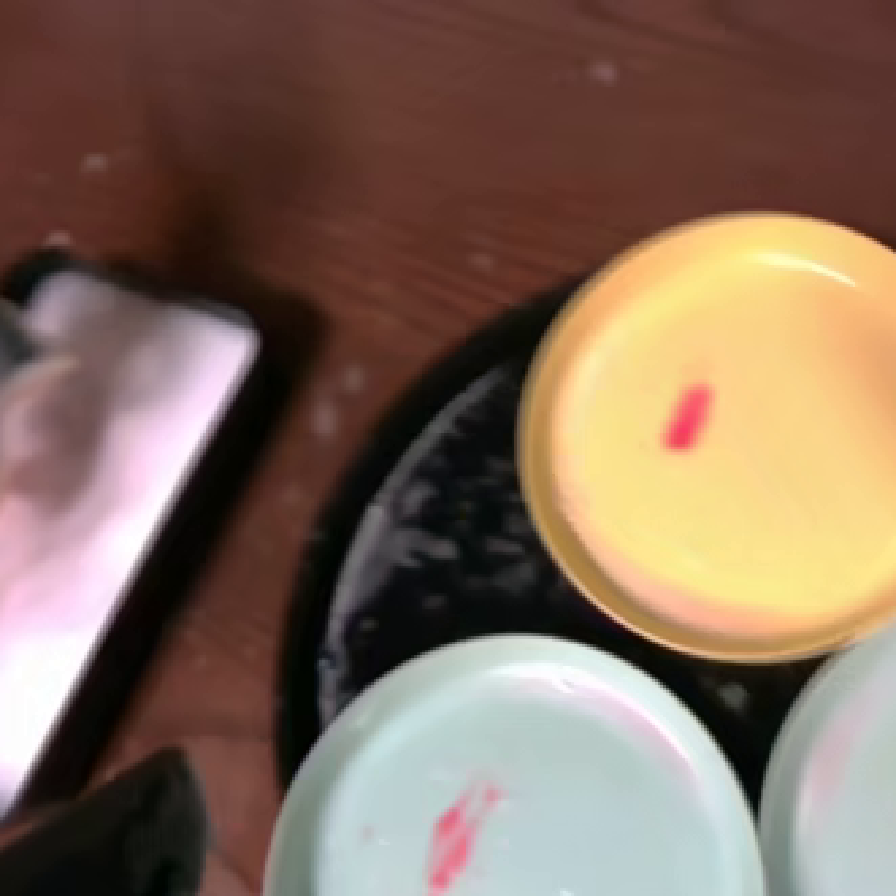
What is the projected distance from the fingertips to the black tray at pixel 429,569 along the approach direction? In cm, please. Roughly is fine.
27 cm
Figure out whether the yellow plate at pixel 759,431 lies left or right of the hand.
Right
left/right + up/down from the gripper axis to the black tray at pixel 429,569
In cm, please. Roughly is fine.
5 cm left; 13 cm down
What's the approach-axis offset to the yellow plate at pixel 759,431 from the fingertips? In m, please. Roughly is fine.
0.27 m
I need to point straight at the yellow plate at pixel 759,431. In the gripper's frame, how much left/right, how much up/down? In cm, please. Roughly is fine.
9 cm right; 6 cm down
